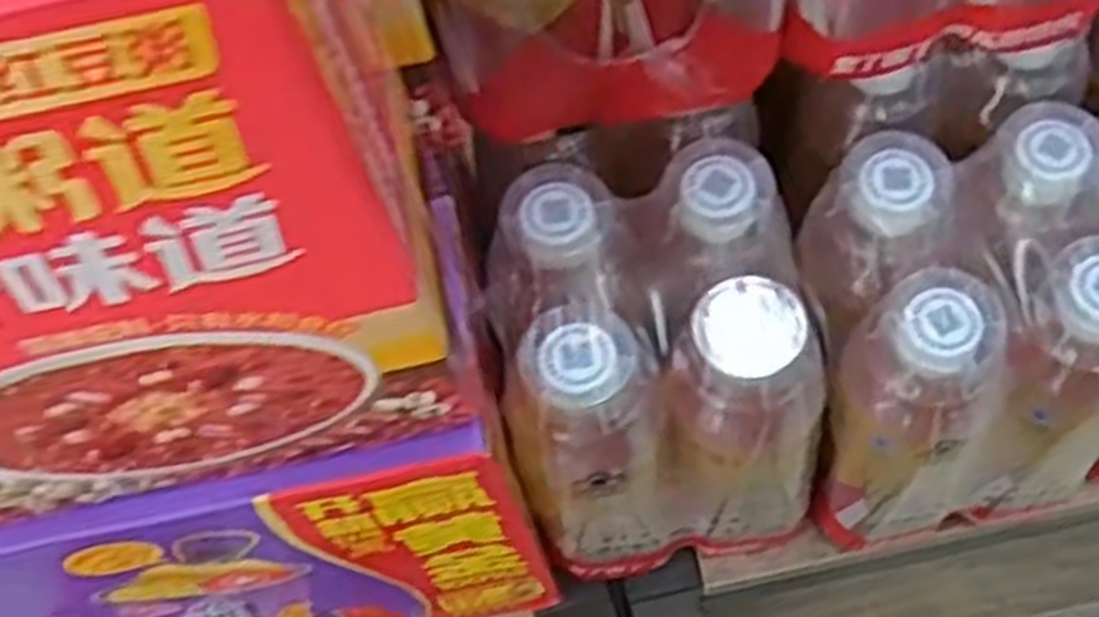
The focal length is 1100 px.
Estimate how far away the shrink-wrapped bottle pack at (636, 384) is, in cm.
48.8
